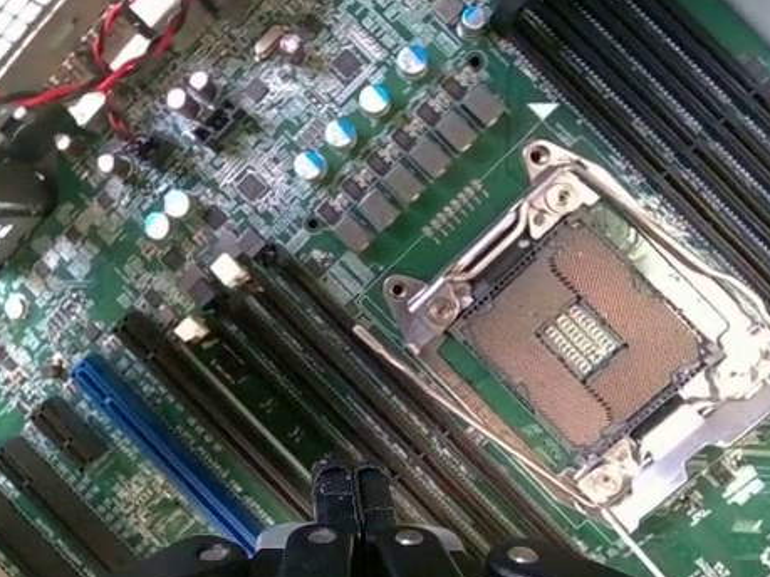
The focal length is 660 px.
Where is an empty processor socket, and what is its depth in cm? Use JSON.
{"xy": [587, 332], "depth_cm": 19.4}
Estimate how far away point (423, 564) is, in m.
0.10
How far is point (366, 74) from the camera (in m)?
0.20
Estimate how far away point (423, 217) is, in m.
0.20
